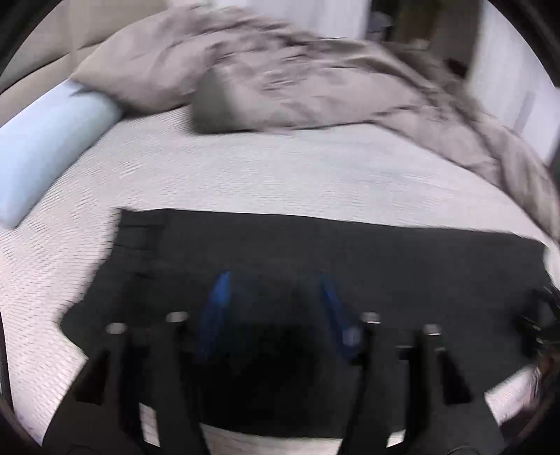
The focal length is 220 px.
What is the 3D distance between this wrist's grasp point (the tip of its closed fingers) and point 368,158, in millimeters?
291

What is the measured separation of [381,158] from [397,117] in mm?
240

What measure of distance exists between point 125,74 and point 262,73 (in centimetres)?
34.3

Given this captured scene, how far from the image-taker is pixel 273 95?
37.4 cm

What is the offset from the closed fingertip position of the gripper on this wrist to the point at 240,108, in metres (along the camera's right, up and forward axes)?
(-0.062, 0.250, 0.227)

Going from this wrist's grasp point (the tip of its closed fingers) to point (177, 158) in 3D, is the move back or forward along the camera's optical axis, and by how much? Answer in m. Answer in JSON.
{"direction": "forward", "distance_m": 0.151}

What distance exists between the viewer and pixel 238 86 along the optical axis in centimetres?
35.5

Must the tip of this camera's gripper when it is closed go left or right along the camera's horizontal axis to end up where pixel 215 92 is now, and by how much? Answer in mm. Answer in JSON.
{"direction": "left", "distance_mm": 113}

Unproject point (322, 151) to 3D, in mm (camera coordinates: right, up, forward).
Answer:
(76, 116, 323)

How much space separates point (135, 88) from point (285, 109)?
1.196ft

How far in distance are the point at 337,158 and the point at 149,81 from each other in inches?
18.06

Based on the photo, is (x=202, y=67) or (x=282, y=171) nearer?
(x=282, y=171)

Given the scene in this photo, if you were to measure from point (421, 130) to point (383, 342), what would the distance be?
0.581 m

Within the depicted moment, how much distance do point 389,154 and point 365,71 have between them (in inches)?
11.45

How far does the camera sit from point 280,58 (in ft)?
1.499

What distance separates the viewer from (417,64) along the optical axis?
46.9 cm

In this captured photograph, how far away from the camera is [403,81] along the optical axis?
0.435 metres

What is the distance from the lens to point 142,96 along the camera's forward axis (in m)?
0.368

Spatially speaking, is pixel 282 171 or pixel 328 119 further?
pixel 328 119

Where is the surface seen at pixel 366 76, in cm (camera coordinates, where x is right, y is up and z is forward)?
(23.6, 38.2, 42.4)

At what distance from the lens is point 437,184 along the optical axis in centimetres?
30.9

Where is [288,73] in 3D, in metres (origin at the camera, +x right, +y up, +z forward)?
(0.033, 0.363, 0.427)

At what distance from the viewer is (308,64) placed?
17.98 inches

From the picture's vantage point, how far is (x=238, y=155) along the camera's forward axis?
0.292m
